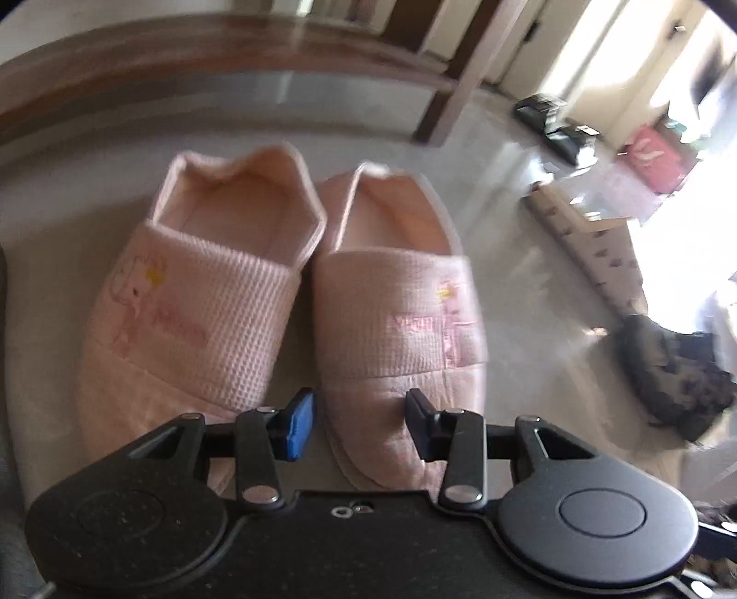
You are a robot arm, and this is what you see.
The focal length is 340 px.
The distance between the lens and the point at [333, 443] is 17.2 centimeters.
The range offset of the point at [552, 190] beyond the point at [87, 359] is 28.0 centimeters.
Relative to the camera, the point at [161, 440] sits at a depth of 7.7 centimeters.
Of the point at [394, 192] and the point at [589, 244], the camera is farther from the point at [589, 244].
Straight-line distance, the point at [552, 190] to the point at [87, 359]: 52.8 centimeters.
Measured in 3D, the distance from the point at [236, 284] to the point at [161, 440] is 8.2 centimeters.
The point at [236, 284] lies at roughly 14.4 centimeters from the camera.
